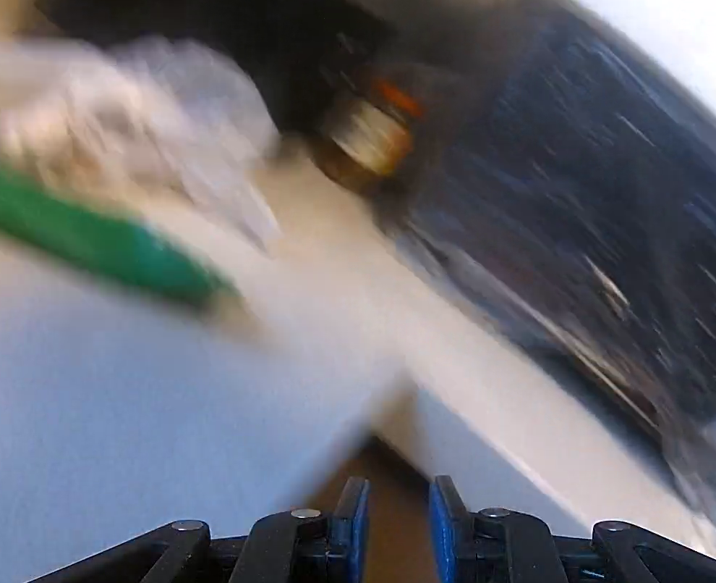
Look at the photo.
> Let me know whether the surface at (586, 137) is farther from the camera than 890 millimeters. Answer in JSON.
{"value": false}
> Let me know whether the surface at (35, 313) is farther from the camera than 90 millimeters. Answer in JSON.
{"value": true}
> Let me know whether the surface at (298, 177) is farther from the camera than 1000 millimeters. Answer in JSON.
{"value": false}
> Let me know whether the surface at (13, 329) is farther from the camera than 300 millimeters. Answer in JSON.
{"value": false}
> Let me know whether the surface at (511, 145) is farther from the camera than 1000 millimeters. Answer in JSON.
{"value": false}
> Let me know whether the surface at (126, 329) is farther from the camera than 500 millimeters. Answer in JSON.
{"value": false}
